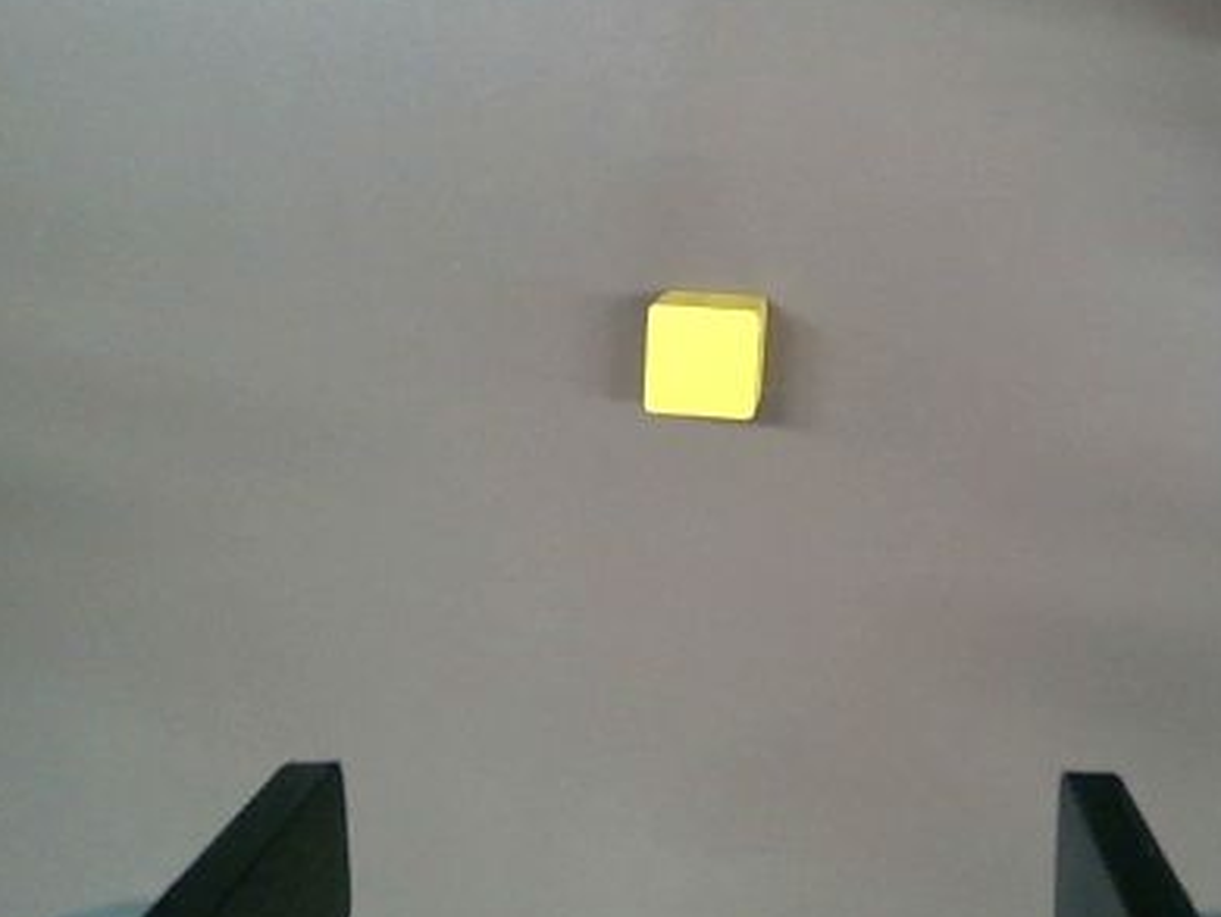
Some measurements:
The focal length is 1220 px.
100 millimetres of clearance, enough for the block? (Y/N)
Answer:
Y
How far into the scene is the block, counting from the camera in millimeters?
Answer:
537
